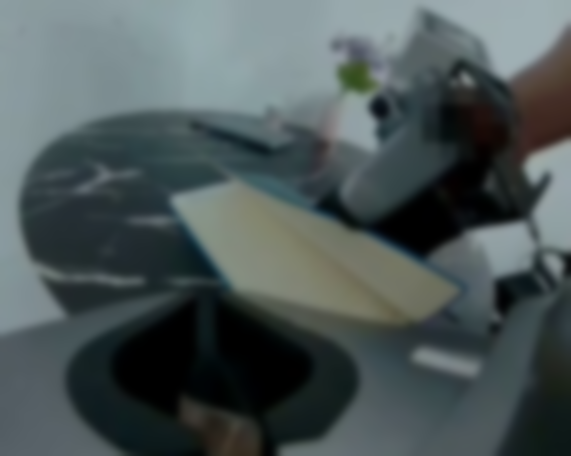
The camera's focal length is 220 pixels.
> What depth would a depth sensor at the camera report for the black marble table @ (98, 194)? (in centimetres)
17.5 centimetres
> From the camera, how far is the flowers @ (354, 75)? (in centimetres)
49.5 centimetres
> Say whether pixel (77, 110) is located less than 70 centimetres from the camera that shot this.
yep
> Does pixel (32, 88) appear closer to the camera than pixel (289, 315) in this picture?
nope
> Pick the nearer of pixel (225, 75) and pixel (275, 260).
pixel (275, 260)
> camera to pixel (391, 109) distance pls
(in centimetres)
16.9 centimetres
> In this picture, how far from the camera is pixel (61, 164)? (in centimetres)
18.8 centimetres
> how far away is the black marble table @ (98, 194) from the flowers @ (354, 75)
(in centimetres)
60.2 centimetres
